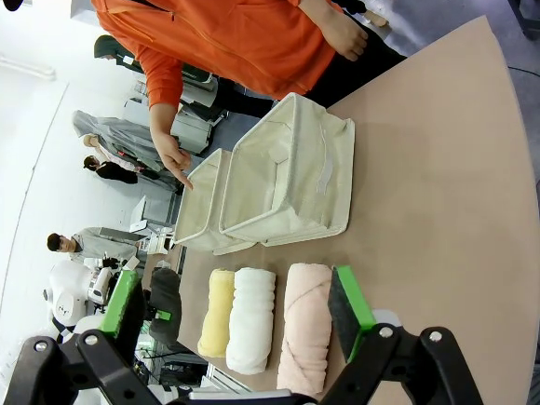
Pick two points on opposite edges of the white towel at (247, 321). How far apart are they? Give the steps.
Physical size ≈ 8.1 cm
Edge pixels: (230, 319), (272, 324)
Apparent size = √((272 − 230)² + (324 − 319)²) = 42 px
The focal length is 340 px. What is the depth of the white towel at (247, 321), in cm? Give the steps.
Depth = focal length × physical size / apparent size = 340 × 8.1 / 42 = 65.6 cm
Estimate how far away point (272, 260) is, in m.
0.72
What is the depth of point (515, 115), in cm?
30.6
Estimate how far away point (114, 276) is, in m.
0.81
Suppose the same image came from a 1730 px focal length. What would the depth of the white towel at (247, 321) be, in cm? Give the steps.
Depth = focal length × physical size / apparent size = 1730 × 8.1 / 42 = 333.6 cm
